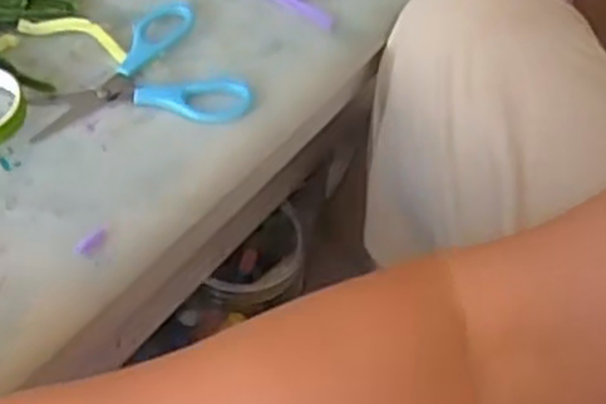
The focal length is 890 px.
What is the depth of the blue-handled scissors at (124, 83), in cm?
50.8
